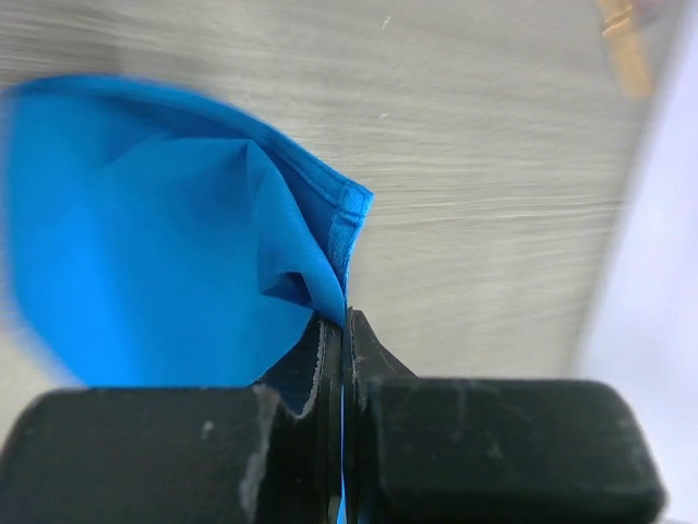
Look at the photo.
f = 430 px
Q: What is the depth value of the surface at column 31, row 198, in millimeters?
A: 235 millimeters
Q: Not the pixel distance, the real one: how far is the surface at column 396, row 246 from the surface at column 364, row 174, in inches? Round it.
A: 3 inches
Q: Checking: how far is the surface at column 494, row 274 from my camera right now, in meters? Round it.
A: 0.48 meters
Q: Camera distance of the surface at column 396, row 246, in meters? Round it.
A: 0.39 meters
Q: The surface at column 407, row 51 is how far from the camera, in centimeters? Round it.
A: 33 centimeters
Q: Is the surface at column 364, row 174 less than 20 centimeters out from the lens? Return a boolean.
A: false
